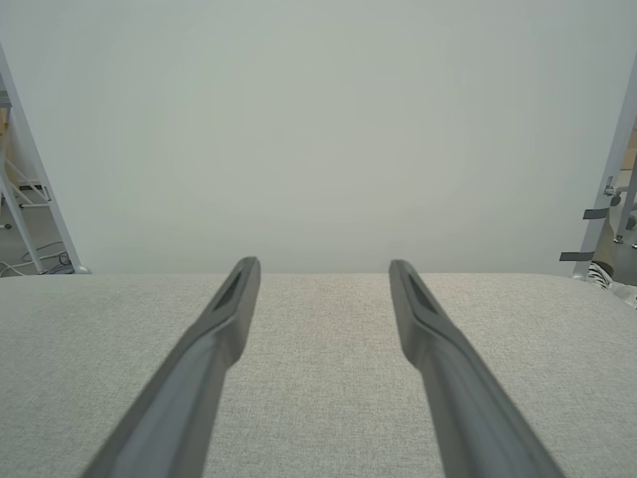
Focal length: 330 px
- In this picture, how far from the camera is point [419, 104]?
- 0.577 m
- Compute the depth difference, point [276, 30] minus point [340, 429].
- 0.292 m
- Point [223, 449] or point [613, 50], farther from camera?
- Point [613, 50]
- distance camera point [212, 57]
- 0.580 m
